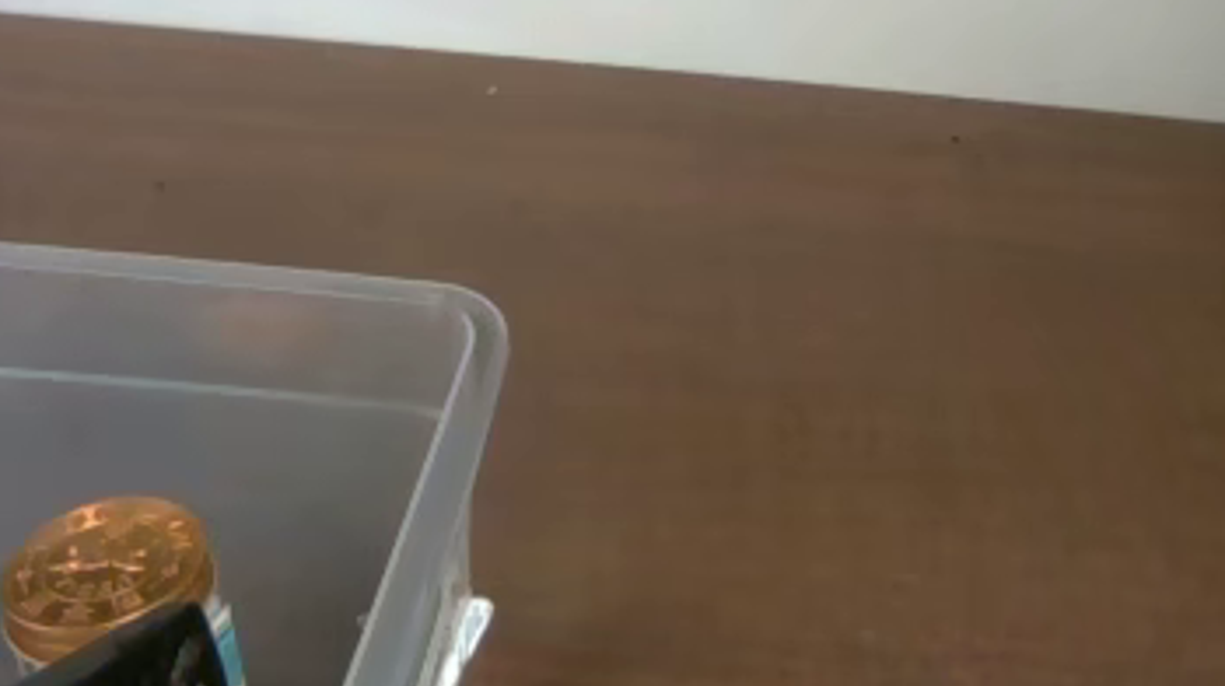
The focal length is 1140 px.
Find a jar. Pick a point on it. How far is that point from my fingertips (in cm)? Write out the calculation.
Where the fingertips would meet: at (767, 665), depth ≈ 9.5 cm
Jar: at (117, 561), depth ≈ 23.7 cm
Ahead = object depth - fingertip depth = 23.7 - 9.5 = 14.2 cm
Right of the fingertips ≈ -13.7 cm
Down from the fingertips ≈ 3.1 cm
Distance = √(ahead² + right² + down²) = √(14.2² + (-13.7)² + 3.1²) = 20.0 cm
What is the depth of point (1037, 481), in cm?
37.4
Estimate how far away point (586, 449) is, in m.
0.36
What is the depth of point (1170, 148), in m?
0.61
